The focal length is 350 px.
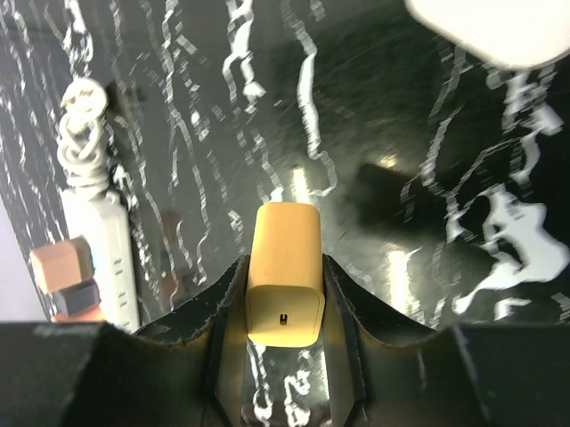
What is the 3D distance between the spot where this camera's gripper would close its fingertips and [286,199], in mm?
60

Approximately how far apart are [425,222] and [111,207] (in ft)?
0.946

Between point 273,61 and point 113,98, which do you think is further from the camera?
point 113,98

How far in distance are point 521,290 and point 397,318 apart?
88 mm

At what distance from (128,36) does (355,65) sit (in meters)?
0.190

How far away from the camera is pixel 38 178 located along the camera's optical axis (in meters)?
0.488

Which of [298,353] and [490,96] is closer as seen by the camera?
[490,96]

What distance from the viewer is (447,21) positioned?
124mm

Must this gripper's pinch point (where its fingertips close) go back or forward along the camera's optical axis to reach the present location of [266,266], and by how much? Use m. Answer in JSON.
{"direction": "back", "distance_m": 0.030}

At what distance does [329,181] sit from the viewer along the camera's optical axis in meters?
0.179

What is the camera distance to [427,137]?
5.60 inches

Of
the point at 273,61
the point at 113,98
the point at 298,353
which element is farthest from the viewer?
the point at 113,98

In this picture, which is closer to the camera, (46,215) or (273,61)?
(273,61)

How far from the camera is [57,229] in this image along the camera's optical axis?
19.81 inches

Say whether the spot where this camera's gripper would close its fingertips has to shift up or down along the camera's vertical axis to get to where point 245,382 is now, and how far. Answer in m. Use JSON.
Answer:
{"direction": "down", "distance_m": 0.017}

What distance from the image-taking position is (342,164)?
171mm

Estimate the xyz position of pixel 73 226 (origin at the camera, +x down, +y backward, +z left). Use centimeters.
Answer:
(0.9, -35.7, 22.2)

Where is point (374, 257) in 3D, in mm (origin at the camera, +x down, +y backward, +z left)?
(20, -175, -43)

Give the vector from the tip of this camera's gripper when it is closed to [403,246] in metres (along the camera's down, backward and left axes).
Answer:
(-0.005, -0.015, -0.056)

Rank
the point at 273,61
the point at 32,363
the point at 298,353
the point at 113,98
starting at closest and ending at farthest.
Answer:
the point at 32,363
the point at 273,61
the point at 298,353
the point at 113,98

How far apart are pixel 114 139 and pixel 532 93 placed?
0.310 metres

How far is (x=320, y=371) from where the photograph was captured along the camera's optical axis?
74mm

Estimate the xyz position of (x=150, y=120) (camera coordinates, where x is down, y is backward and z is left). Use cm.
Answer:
(-7.4, -26.6, 10.5)

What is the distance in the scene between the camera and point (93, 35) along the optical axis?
284 mm

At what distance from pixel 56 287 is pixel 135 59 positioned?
227 millimetres

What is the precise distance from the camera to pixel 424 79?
5.37 inches
